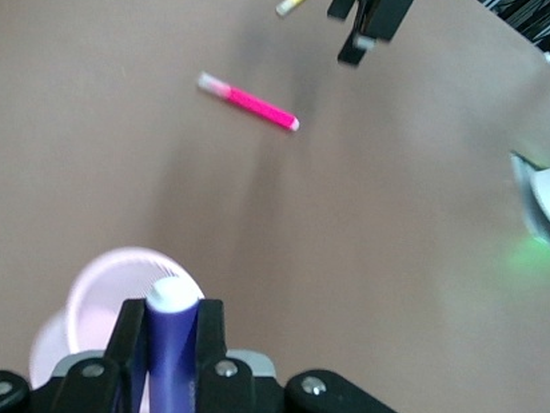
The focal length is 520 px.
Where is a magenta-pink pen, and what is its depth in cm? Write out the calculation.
Pixel: (247, 102)
Edges: (199, 79), (298, 125)
Span in pixels = √((298 - 199)² + (125 - 79)²) = 109 px
True span ≈ 13.7 cm
Distance = focal length × true span / span in pixels = 520 × 13.7 / 109 = 65.4 cm
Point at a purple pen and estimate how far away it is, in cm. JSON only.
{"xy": [174, 297], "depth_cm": 14.7}
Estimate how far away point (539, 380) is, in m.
0.598
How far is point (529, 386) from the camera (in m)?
0.583
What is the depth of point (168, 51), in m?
0.603
